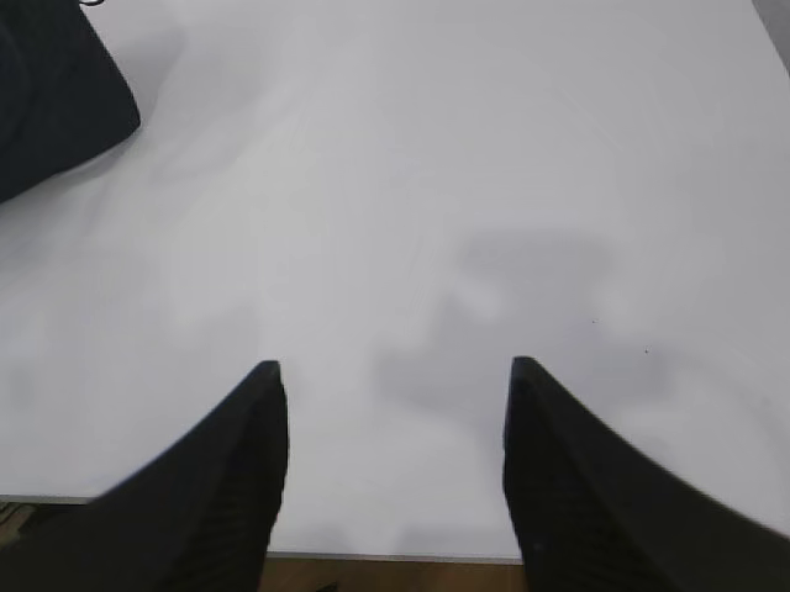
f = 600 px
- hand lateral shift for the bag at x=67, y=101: left by 232 mm
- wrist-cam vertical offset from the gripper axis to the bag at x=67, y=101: up by 2 mm
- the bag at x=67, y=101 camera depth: 450 mm
